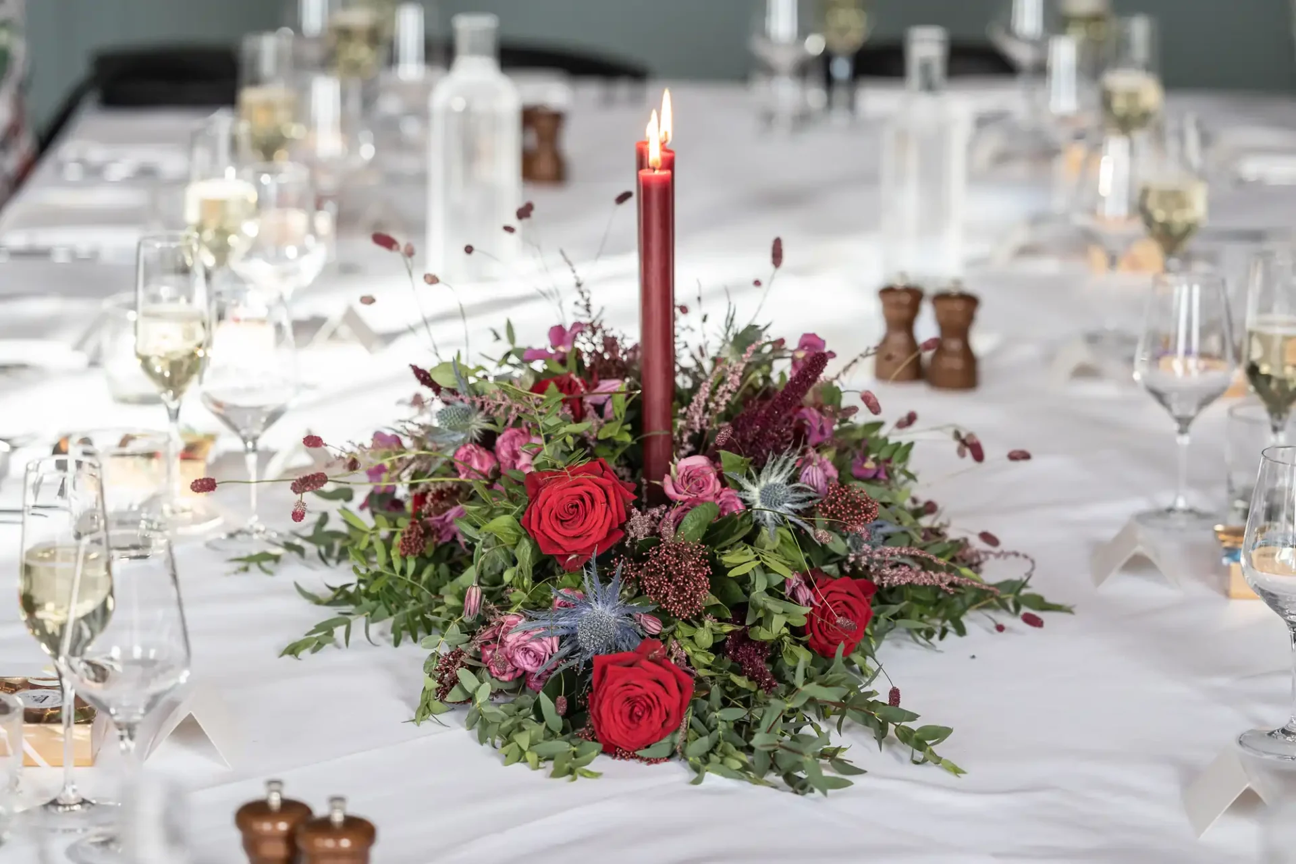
> Give your best guess for how wide the blurred glassware in background near 249,390 is.
7 cm
> who is bigger, the wooden salt grinder near 954,342 or the wine glass near 49,592?
The wine glass
> I'm about to grab the tall red taper candle near 657,315. How wide is it?
2 cm
> Figure out the length of the tall red taper candle near 657,315.
24 cm
> How wide is the glass water bottle near 473,157 from the gripper's point of view?
9 cm
> Can u tell how long the blurred glassware in background near 249,390 is
20 cm
